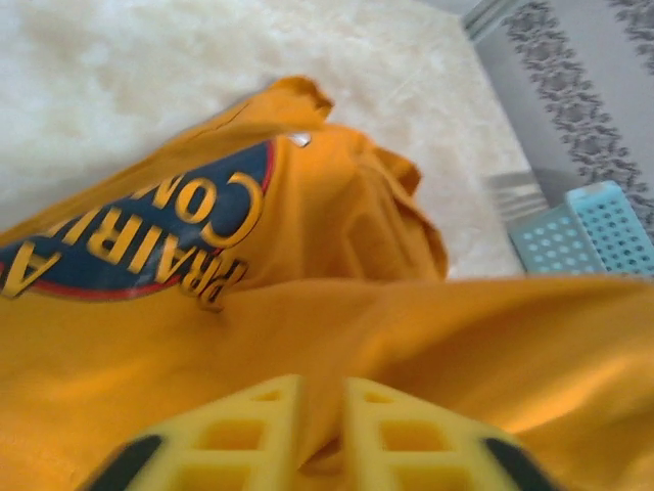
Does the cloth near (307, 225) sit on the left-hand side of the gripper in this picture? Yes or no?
Yes.

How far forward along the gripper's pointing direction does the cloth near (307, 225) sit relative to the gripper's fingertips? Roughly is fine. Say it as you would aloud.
Sixteen centimetres.

